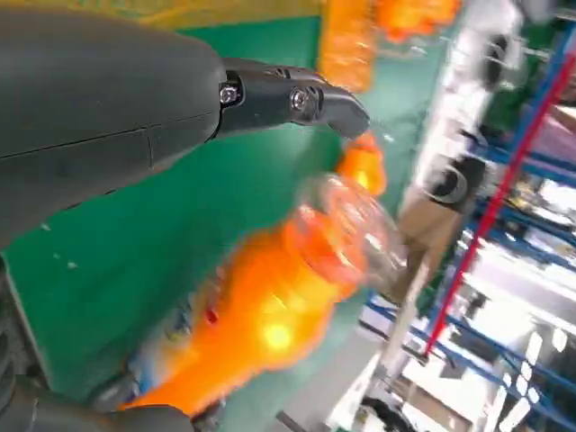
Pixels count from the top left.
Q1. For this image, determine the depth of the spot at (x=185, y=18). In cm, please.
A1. 28.3 centimetres.

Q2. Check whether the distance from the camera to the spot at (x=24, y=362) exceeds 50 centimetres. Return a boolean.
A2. False

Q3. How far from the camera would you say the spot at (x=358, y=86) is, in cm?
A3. 50.9 centimetres.

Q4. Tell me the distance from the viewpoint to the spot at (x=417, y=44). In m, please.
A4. 0.620 metres.

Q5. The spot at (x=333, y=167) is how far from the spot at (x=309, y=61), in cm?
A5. 18.3 centimetres.

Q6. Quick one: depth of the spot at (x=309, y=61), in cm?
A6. 43.0 centimetres.

